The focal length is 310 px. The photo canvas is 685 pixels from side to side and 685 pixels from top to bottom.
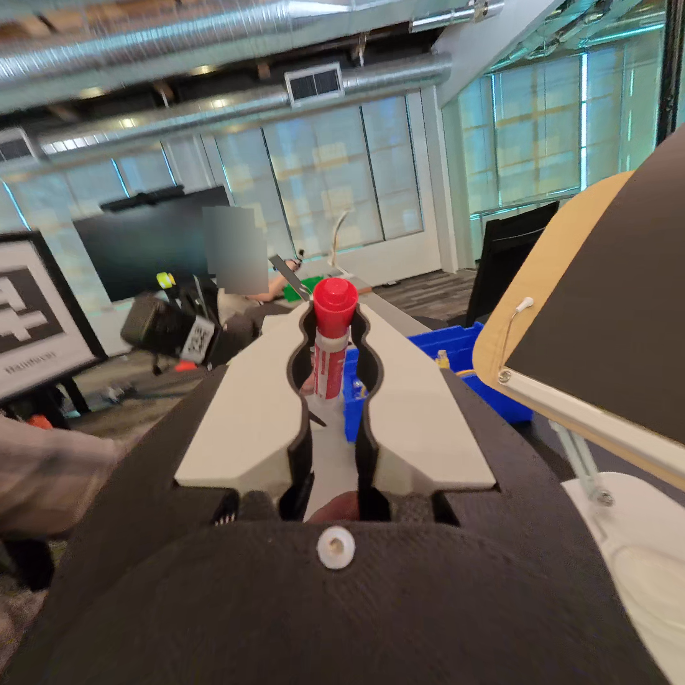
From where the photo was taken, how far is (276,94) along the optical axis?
3732 mm

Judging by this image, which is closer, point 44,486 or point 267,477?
point 267,477

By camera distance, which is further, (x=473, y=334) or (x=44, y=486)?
(x=473, y=334)

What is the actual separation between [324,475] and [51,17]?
458.6cm

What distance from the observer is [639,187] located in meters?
0.273

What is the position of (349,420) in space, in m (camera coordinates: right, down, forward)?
(0.011, 0.116, 0.466)

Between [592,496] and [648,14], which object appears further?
[648,14]

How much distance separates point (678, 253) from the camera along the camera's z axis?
0.742 feet

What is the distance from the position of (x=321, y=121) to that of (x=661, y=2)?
169.38 inches

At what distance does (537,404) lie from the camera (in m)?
0.254

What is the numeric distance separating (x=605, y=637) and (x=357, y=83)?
503.0 cm

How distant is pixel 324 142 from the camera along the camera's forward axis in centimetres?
463.4

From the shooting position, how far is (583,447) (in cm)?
29.8

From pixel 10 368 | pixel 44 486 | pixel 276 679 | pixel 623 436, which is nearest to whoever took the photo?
pixel 276 679

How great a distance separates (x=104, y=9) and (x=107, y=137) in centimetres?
140.3

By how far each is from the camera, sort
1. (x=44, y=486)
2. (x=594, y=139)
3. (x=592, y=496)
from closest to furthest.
(x=592, y=496)
(x=44, y=486)
(x=594, y=139)

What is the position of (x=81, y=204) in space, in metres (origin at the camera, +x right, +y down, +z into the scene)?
(-3.818, -2.024, 4.381)

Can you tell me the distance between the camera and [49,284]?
0.640 m

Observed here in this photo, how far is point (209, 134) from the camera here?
4.391 meters

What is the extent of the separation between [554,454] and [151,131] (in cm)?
500.9

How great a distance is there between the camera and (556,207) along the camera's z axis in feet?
3.952

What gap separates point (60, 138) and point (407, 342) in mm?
5384

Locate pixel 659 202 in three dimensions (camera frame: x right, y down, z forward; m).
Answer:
(0.257, -0.114, 0.254)
